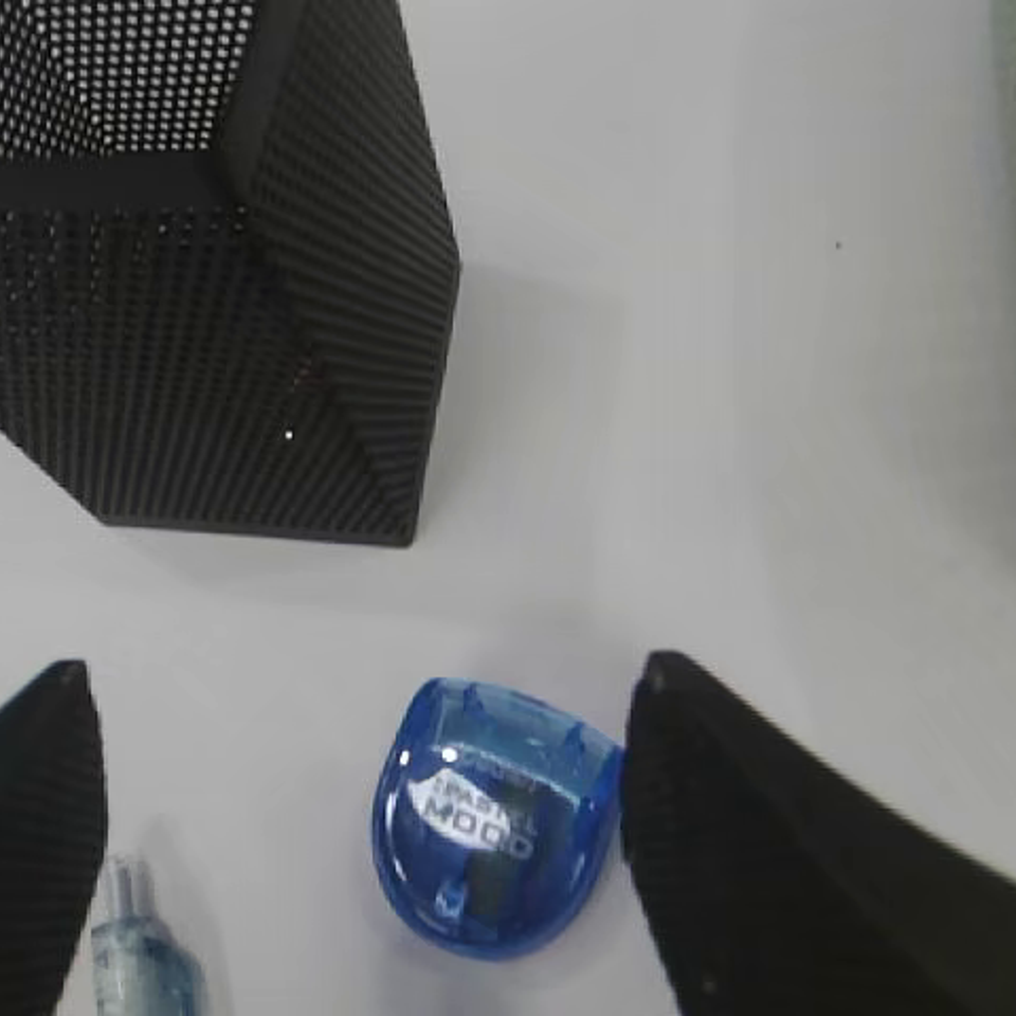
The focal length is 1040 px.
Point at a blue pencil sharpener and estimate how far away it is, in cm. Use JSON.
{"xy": [500, 845], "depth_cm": 16.3}
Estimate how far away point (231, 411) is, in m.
0.169
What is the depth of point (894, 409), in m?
0.196
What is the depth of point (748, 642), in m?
0.183
